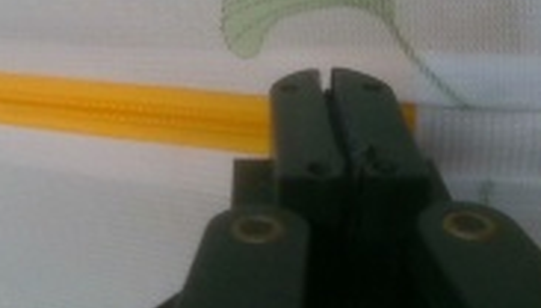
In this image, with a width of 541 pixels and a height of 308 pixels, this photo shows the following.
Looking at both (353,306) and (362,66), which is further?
(362,66)

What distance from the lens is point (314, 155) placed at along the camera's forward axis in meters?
0.08

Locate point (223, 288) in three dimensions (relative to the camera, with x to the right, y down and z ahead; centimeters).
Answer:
(-0.5, 1.3, 6.3)

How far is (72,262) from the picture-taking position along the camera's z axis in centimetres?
14.8

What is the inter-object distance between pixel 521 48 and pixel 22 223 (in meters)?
0.12

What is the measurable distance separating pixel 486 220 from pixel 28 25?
129 millimetres

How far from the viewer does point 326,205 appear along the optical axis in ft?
0.25

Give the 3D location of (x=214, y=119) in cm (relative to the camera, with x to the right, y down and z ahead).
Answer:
(-1.1, -0.7, 13.0)

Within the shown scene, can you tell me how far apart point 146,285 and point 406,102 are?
6.6cm

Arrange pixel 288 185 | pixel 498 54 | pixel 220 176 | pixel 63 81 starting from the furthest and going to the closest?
pixel 63 81 → pixel 220 176 → pixel 498 54 → pixel 288 185

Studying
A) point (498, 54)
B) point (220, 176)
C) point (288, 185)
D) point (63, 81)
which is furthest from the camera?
point (63, 81)

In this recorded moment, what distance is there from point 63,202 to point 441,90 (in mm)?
90

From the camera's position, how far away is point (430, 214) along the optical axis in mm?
73

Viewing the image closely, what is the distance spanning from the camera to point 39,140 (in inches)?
6.11

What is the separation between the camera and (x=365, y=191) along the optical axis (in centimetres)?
7.5

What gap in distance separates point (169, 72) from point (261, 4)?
26 mm

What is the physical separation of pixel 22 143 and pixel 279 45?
7.5 centimetres

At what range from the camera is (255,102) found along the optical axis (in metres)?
0.12

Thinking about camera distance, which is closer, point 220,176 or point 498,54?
point 498,54

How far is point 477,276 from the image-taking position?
6.3 cm

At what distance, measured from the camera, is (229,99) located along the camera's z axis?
128 millimetres

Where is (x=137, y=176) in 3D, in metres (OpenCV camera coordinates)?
(-0.028, 0.004, 0.139)
